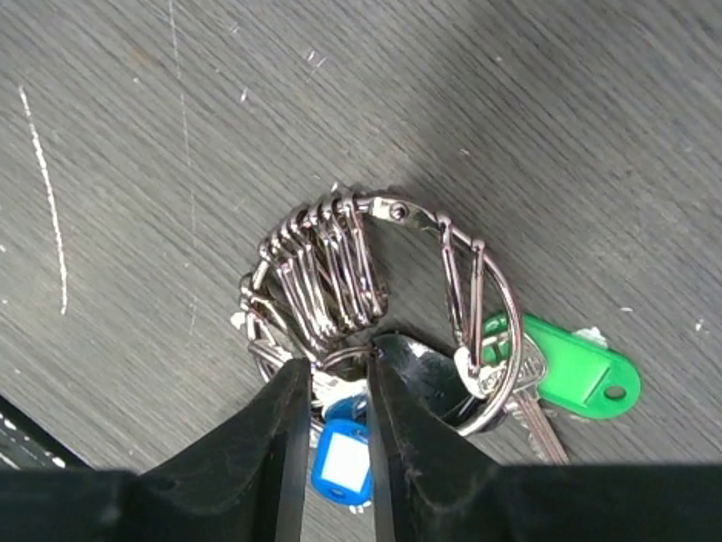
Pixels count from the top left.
Which horizontal direction should the green tag be moved so that it is in the centre of the image, not off to one side? Answer: Left
I need the green tag at the blue-tagged key. Do I move it left or right in the picture? Answer: Left
in the photo, does the blue-tagged key have to go down or up to get to the green tag? Answer: Up
